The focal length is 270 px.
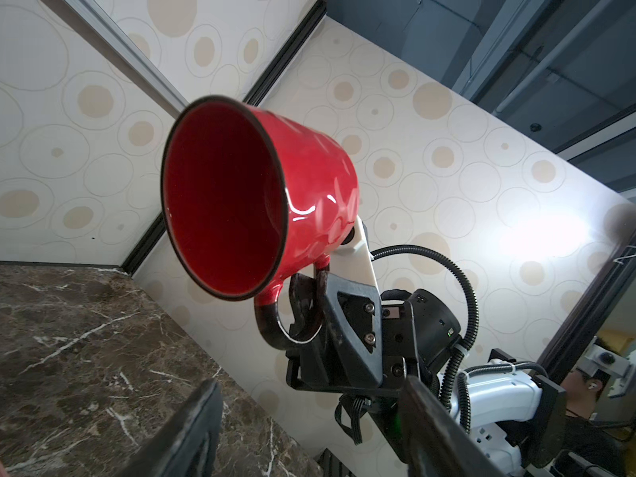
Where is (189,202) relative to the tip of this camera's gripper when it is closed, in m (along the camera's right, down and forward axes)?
(-0.067, -0.070, 0.050)

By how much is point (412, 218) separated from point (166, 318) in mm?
686

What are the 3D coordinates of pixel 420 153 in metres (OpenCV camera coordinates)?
(0.282, -0.219, 0.748)

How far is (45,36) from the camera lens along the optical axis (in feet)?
1.21

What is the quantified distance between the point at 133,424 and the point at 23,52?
52.6cm

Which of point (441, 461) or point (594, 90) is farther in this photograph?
point (594, 90)

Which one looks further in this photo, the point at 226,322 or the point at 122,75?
the point at 226,322

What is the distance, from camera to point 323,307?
152mm

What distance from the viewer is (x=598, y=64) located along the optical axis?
86.12 inches

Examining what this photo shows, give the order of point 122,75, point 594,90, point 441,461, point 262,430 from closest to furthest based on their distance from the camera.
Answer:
point 441,461, point 122,75, point 262,430, point 594,90

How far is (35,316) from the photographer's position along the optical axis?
1.371 ft

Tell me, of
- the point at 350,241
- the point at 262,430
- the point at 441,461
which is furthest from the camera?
the point at 262,430

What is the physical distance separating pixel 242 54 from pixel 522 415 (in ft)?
2.86

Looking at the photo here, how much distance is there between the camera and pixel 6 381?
0.32 meters

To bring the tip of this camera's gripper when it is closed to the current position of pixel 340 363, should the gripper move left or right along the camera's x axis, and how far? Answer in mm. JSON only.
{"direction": "right", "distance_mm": 19}

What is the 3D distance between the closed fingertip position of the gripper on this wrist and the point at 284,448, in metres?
0.61

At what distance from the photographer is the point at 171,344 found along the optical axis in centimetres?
59.4

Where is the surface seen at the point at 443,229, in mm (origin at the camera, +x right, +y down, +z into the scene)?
(330, -23, 722)

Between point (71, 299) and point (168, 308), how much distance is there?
0.28m

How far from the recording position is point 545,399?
14.27 inches

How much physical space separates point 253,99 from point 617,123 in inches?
86.95

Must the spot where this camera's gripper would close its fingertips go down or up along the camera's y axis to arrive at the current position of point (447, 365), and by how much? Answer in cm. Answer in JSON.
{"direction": "down", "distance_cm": 7.4}

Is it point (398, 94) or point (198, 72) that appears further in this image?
point (398, 94)

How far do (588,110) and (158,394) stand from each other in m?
3.62

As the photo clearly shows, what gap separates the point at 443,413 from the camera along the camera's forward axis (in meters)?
0.07

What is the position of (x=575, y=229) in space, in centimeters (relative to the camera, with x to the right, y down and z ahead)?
(64.2, -2.0, 69.1)

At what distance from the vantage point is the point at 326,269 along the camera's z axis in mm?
168
